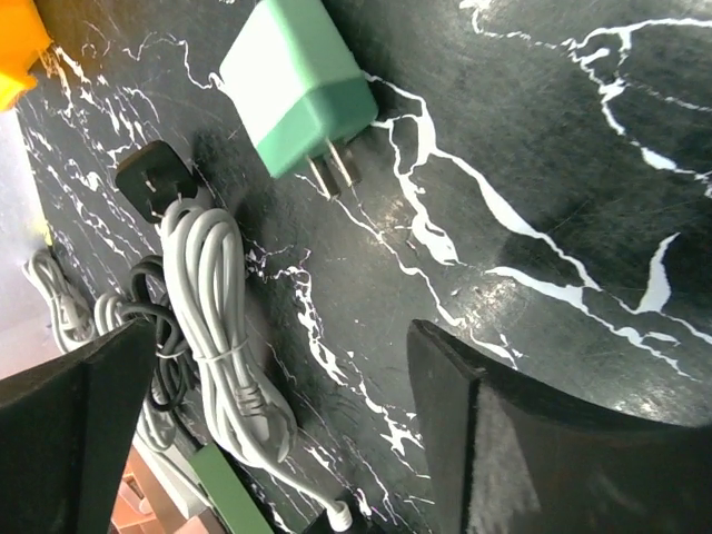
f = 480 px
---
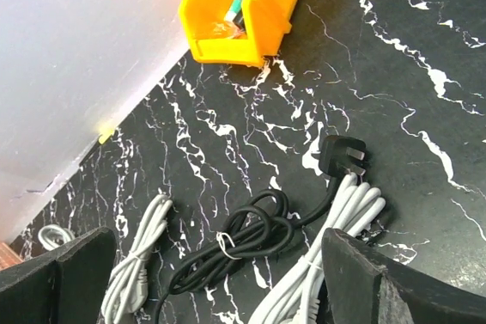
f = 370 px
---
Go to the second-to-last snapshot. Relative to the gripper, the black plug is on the left.
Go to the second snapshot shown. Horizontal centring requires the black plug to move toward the left.
